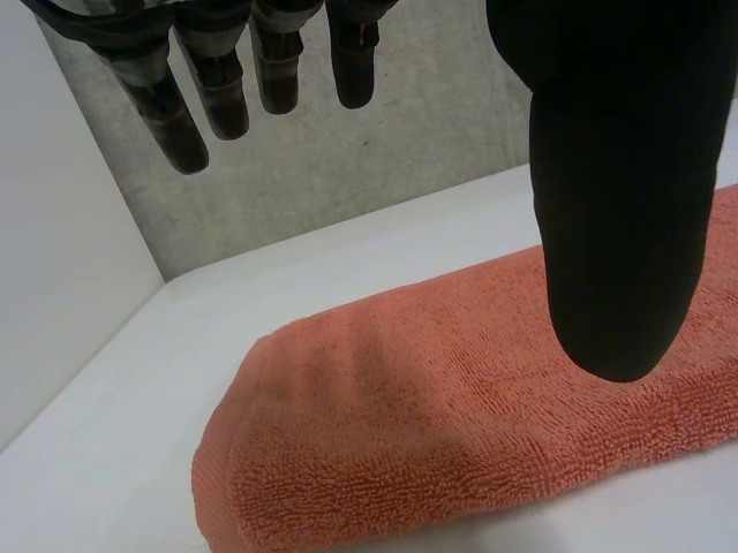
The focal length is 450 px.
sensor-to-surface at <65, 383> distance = 41.2 cm
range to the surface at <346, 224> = 67.4 cm
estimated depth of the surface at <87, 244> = 52.1 cm
